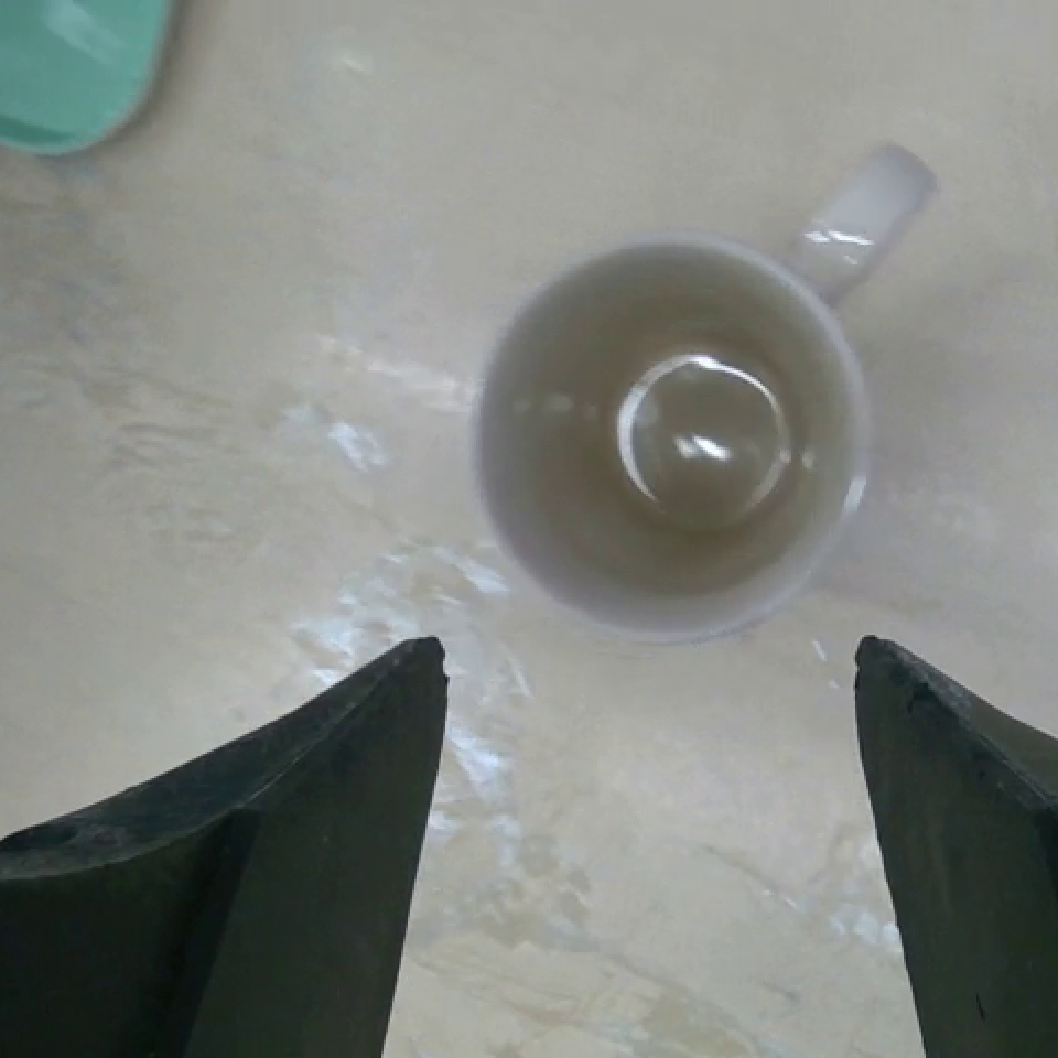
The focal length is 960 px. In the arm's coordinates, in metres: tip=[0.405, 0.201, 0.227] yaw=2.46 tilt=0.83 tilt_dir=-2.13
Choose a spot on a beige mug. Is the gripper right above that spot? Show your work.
Beige mug: at (673, 408)
Where the gripper would land: (685, 657)
Error right in the image ≈ -0.016 m
Error up in the image ≈ 0.076 m
Image right, in the arm's axes = (cos(yaw), sin(yaw)) = (cos(2.46), sin(2.46)) = (-0.777, 0.630)
Image up, in the arm's axes = (-sin(yaw), cos(yaw)) = (-0.630, -0.777)
Move = error right × image right + error up × image up = -0.016 × (-0.777, 0.630) + 0.076 × (-0.630, -0.777) = (-0.035, -0.069) m
Target = tip + move = (0.405, 0.201) + (-0.035, -0.069) = (0.370, 0.132) m
Distance to move = √((-0.035)² + (-0.069)²) = 0.077 m
Lined up (within 0.02 m)? 0.077 ≥ 0.02, so no
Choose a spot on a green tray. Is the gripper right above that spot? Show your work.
Green tray: at (23, 71)
Where the gripper would land: (685, 657)
Error right in the image ≈ -0.267 m
Error up in the image ≈ 0.208 m
Image right, in the arm's axes = (cos(yaw), sin(yaw)) = (cos(2.46), sin(2.46)) = (-0.777, 0.630)
Image up, in the arm's axes = (-sin(yaw), cos(yaw)) = (-0.630, -0.777)
Move = error right × image right + error up × image up = -0.267 × (-0.777, 0.630) + 0.208 × (-0.630, -0.777) = (0.076, -0.330) m
Target = tip + move = (0.405, 0.201) + (0.076, -0.330) = (0.481, -0.129) m
Distance to move = √(0.076² + (-0.330)²) = 0.339 m
Lined up (within 0.02 m)? 0.339 ≥ 0.02, so no
